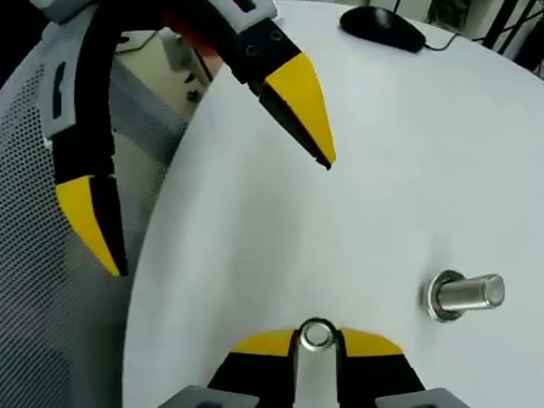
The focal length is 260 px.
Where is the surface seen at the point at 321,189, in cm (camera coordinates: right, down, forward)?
(3.7, -1.1, 18.9)

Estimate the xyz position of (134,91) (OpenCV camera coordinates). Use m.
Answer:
(-0.117, -0.093, 0.179)

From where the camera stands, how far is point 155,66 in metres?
1.420

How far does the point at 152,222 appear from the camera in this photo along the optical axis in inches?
7.73

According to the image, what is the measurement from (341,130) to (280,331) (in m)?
0.167

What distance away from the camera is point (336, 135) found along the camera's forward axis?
205 millimetres

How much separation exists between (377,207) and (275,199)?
7.6cm

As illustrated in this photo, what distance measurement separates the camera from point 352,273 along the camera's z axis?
16.4 cm

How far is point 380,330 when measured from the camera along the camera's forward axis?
14.7 centimetres

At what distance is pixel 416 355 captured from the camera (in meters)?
0.136

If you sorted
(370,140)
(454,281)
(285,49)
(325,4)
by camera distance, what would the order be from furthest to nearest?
(325,4) > (370,140) > (454,281) > (285,49)

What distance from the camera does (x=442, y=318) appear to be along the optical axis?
128 millimetres

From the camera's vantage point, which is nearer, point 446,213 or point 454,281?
point 454,281

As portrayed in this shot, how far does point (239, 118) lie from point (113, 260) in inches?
6.54

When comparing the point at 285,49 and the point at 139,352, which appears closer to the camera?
the point at 285,49

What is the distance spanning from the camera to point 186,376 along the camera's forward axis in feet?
0.489

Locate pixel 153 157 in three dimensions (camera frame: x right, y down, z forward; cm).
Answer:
(-11.1, -4.4, 22.2)

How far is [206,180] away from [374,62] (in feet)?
0.707

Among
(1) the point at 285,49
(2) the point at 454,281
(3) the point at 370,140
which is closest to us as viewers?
(1) the point at 285,49

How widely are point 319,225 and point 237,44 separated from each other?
0.424ft

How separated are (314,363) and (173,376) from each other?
0.105 meters

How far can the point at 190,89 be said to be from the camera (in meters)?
1.245

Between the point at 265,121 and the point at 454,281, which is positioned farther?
the point at 265,121
